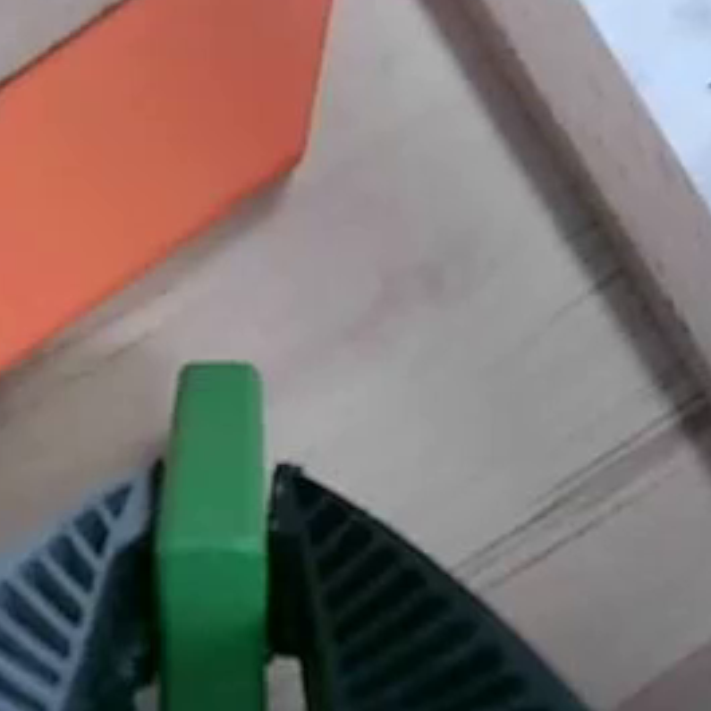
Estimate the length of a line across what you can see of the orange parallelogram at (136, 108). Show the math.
Actual size ≈ 2.6 cm
Edge pixels: (83, 31), (215, 220)
Apparent size = √((215 − 83)² + (220 − 31)²) = 231 px
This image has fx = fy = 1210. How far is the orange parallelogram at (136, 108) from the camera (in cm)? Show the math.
Depth = focal length × actual size / apparent size = 1210 × 2.6 / 231 = 13.6 cm
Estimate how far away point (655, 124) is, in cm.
14.1
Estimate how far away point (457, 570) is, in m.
0.150
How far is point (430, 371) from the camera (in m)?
0.148
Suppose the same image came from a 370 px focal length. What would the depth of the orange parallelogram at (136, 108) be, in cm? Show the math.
Depth = focal length × actual size / apparent size = 370 × 2.6 / 231 = 4.2 cm
